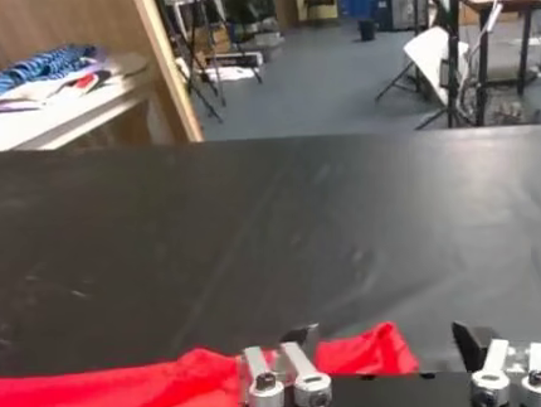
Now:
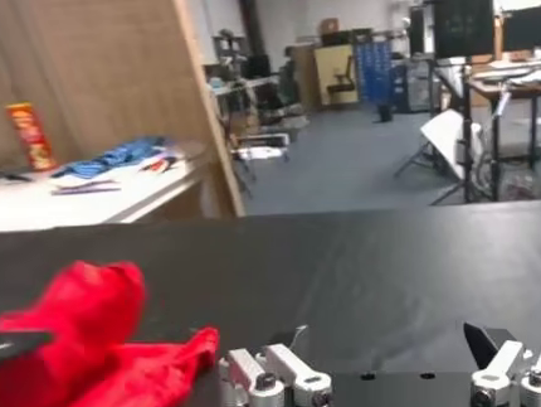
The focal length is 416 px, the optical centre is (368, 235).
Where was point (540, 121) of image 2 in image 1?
[532, 42]
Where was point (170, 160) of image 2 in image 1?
[102, 75]
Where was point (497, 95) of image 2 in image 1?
[488, 7]
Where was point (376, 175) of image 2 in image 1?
[355, 99]
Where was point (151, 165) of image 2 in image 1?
[77, 80]
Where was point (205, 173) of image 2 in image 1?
[150, 91]
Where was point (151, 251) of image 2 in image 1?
[53, 186]
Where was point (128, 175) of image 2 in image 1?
[48, 92]
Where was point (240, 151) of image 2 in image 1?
[208, 72]
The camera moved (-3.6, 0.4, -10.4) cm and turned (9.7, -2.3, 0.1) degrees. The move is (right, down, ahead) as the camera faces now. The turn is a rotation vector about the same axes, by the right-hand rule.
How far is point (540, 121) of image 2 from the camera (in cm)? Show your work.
In image 1: (532, 42)
Lens distortion: small
Without the rotation = (532, 42) rotated by (-9.7, 2.3, -0.1) degrees = (541, 119)
Parallax in y = 119 − 121 = -2 px, too small to triangulate
Depth ≈ 377.4 cm
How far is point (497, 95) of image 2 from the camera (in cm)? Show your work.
In image 1: (488, 7)
Lens distortion: small
Without the rotation = (488, 7) rotated by (-9.7, 2.3, -0.1) degrees = (497, 89)
Parallax in y = 89 − 95 = -6 px, too small to triangulate
Depth ≈ 204.3 cm
